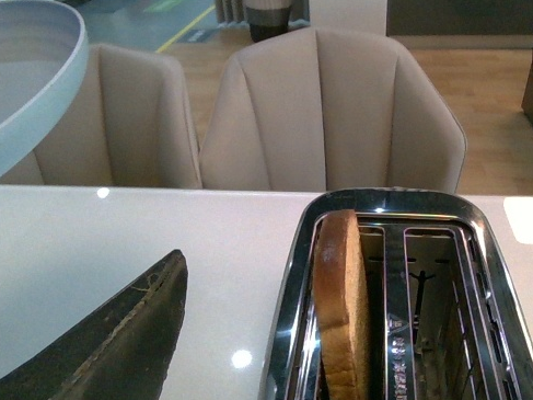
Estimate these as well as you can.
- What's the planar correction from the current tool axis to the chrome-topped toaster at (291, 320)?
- 3.1 centimetres left; 14.4 centimetres down
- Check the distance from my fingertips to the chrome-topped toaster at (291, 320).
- 18.3 centimetres
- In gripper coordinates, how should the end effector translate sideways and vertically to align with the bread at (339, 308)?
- 0.3 centimetres left; 11.2 centimetres down
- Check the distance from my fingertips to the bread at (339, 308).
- 14.4 centimetres
